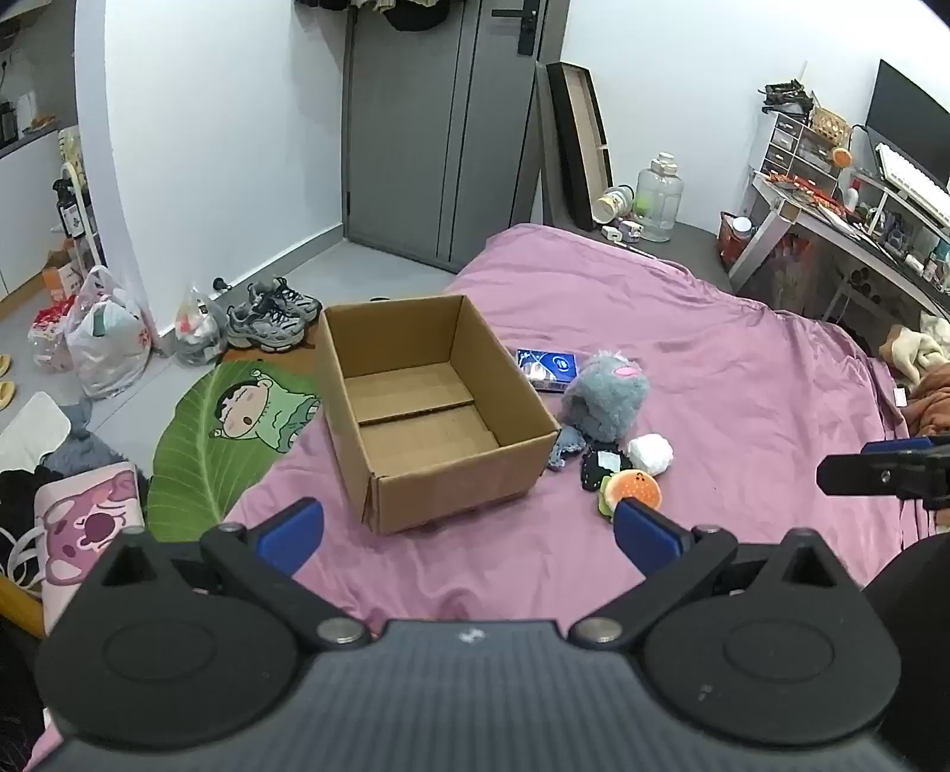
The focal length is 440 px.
Is the grey fluffy plush at column 601, row 403 over 20 centimetres across? True or false? False.
If the grey fluffy plush at column 601, row 403 marks the destination, how far should the white label at column 608, row 459 travel left/right, up/down and forward/back as the camera sees it? (in centimetres) Left by 1.1 centimetres, then up by 5.8 centimetres, then back by 0.6 centimetres.
